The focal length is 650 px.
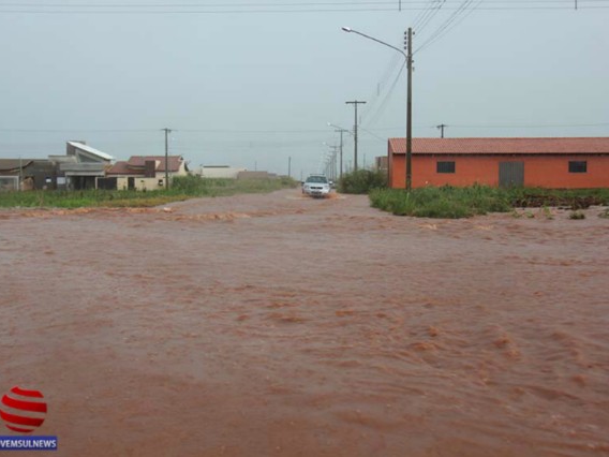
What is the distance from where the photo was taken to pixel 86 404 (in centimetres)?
491

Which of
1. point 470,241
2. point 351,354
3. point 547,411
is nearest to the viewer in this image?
point 547,411

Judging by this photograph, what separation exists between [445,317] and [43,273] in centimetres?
743

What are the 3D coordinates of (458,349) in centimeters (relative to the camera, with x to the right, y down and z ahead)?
(147, 115, 625)

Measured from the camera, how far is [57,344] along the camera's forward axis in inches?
260

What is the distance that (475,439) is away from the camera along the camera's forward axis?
4.21 m

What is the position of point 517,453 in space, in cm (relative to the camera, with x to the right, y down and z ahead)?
(130, 138, 400)

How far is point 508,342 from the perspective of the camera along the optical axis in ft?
21.1

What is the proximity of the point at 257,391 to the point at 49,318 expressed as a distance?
3859mm

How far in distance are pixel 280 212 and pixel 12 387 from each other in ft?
79.2

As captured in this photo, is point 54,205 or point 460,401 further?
point 54,205

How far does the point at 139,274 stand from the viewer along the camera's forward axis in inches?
447

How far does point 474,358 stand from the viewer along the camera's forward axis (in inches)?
234

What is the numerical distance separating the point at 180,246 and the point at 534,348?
35.6 feet

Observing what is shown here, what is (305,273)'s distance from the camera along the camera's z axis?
11.3 metres

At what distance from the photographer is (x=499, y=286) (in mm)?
9600

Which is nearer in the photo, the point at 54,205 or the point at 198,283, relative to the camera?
the point at 198,283

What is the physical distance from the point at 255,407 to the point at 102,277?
6.91 meters

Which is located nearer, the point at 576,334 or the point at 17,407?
the point at 17,407

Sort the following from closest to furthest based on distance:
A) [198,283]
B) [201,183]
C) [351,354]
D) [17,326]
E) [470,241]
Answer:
[351,354]
[17,326]
[198,283]
[470,241]
[201,183]

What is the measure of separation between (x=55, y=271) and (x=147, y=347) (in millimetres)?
5993

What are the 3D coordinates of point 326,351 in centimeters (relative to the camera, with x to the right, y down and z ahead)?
(21, 118, 626)

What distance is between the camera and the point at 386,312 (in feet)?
26.1
